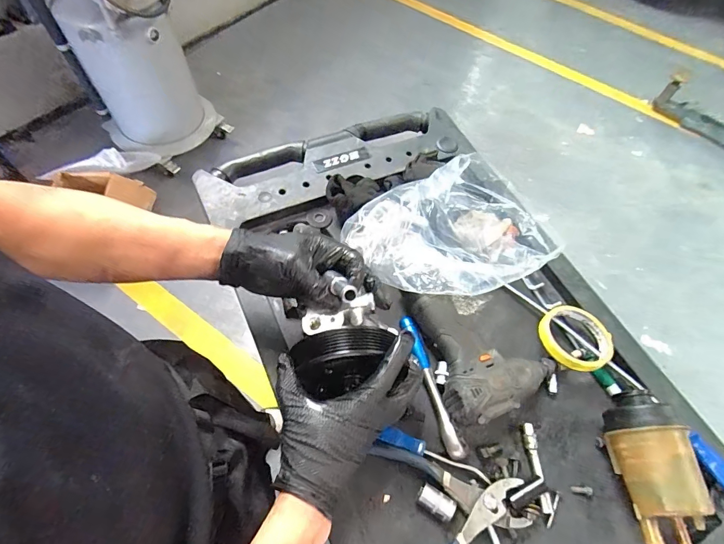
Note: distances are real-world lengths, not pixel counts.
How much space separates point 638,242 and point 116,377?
2.225 meters

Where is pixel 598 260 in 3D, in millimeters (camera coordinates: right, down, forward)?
(1129, -55, 1851)

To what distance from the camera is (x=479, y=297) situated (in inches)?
22.22

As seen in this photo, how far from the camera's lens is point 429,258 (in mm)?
519

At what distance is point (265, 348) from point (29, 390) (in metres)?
0.291

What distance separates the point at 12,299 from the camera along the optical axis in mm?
221

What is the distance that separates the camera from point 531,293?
57.4cm

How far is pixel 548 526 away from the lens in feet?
1.387

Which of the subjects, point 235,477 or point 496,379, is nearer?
point 235,477

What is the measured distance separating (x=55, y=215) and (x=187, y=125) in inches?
56.93

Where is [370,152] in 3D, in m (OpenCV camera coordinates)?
(0.015, -0.206, 0.668)

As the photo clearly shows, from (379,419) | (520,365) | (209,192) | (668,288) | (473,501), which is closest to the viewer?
(379,419)

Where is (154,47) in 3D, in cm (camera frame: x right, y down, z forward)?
(-76.1, -82.6, 143.0)

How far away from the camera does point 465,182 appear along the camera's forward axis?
55.0 centimetres

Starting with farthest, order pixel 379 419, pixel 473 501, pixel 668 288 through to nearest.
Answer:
1. pixel 668 288
2. pixel 473 501
3. pixel 379 419

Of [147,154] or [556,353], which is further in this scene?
[147,154]

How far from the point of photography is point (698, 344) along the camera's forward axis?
1616 mm

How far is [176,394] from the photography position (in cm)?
32.3

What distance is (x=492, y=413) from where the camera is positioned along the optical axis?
0.439 metres

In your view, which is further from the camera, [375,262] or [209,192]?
[209,192]

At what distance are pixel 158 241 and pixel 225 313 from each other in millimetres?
1181

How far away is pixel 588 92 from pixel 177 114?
7.443 feet

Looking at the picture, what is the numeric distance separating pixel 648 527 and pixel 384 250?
41.7 centimetres
